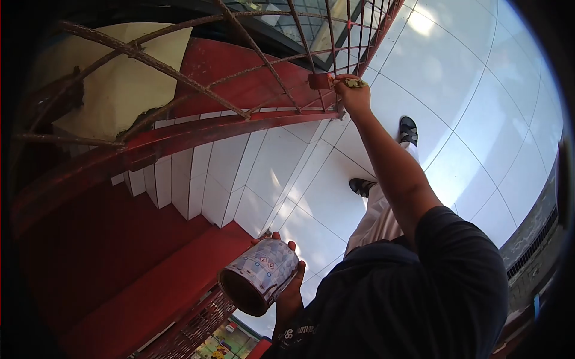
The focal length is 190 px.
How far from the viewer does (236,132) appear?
0.357 metres

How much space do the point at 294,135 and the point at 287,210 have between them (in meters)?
0.712

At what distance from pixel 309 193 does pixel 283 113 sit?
3.206ft

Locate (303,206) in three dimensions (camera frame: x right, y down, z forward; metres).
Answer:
(0.125, 0.195, 1.508)

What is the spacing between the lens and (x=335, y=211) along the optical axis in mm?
1365

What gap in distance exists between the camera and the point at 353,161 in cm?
115.8

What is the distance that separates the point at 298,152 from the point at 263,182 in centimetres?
37.6

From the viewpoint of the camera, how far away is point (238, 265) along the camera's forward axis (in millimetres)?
257

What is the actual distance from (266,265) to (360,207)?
111.5 centimetres

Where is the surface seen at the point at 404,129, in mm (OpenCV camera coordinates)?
(695, -324, 913)

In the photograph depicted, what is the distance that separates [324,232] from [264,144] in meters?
0.863

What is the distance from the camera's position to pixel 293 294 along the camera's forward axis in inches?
13.87

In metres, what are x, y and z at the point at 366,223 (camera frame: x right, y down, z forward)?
(0.327, 0.169, 0.716)

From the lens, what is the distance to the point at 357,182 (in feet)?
3.920

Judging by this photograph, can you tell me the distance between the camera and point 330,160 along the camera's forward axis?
1.258 meters

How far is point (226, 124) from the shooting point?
0.325m

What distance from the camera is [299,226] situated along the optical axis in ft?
5.272

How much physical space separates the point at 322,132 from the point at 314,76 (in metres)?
0.758
